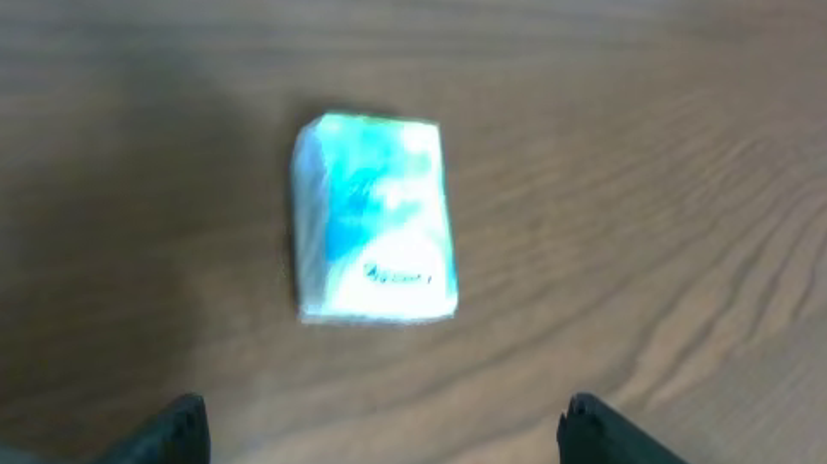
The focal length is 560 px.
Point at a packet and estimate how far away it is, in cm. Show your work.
Position in the image: (375, 221)
Endpoints: (367, 115), (378, 322)
Size in pixels = √((378 − 367)² + (322 − 115)²) = 207 px
Actual size ≈ 7.5 cm
Depth = focal length × actual size ÷ size in pixels = 560 × 7.5 ÷ 207 = 20.3 cm
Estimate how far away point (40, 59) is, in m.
0.186
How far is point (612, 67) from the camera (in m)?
0.318
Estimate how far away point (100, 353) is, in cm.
16.9
